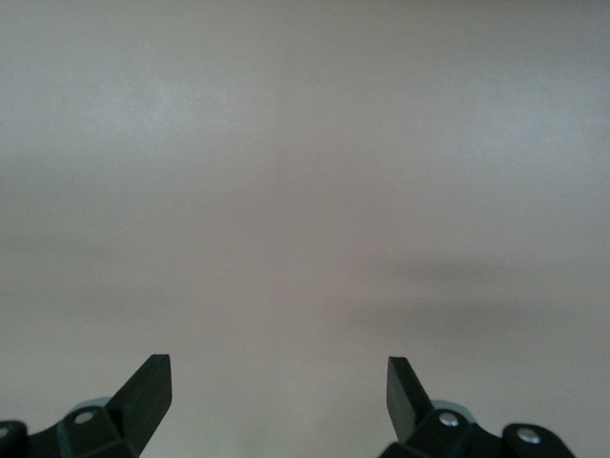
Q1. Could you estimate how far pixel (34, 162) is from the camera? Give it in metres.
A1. 0.551

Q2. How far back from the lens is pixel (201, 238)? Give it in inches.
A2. 22.5

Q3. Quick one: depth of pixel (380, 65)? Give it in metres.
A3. 0.527

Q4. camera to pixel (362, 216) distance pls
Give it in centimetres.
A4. 56.5

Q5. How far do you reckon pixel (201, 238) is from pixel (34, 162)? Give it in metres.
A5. 0.273

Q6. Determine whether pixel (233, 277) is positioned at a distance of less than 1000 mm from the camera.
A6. yes

